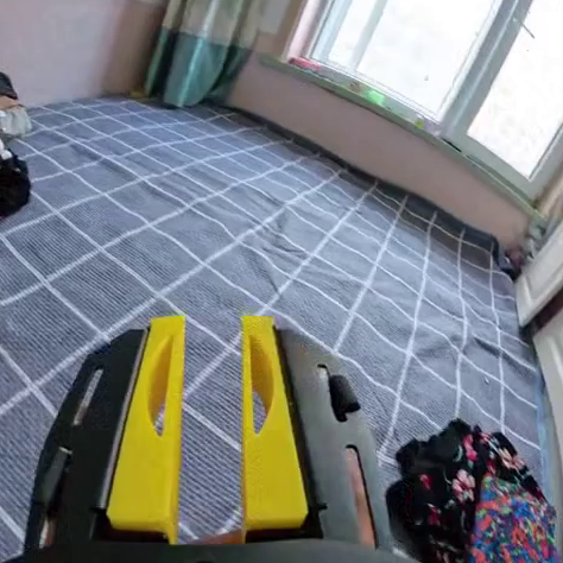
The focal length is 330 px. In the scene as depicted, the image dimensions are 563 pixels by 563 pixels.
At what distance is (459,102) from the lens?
142.4 cm

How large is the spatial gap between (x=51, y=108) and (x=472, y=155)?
6.340 ft

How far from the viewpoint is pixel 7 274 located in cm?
48.2

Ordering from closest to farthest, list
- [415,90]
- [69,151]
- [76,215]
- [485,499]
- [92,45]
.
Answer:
[485,499]
[76,215]
[69,151]
[92,45]
[415,90]

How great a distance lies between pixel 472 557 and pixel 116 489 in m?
0.583

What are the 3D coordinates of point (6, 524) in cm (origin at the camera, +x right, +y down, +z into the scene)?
(-31.6, 28.1, 23.2)

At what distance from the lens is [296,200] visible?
1146mm

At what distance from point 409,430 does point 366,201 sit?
104.7 cm

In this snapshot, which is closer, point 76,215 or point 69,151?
point 76,215

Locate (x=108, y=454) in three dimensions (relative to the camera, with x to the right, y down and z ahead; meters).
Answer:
(-0.038, 0.038, 0.060)

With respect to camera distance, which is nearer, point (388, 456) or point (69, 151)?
point (388, 456)

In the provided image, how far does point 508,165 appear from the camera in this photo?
4.686ft

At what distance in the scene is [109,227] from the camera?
68.8 cm

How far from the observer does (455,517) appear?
41.2cm

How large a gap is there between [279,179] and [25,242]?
898 millimetres

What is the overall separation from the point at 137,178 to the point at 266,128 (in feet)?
3.262

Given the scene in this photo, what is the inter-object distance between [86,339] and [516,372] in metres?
1.161

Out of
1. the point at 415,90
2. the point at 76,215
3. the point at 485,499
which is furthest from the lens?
the point at 415,90

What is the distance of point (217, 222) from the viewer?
0.867 m

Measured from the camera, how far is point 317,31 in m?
1.532

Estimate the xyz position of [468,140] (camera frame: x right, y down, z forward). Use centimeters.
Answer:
(92.9, -69.7, 145.7)

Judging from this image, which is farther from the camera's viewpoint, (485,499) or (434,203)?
(434,203)

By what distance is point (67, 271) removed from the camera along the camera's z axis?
0.551 meters
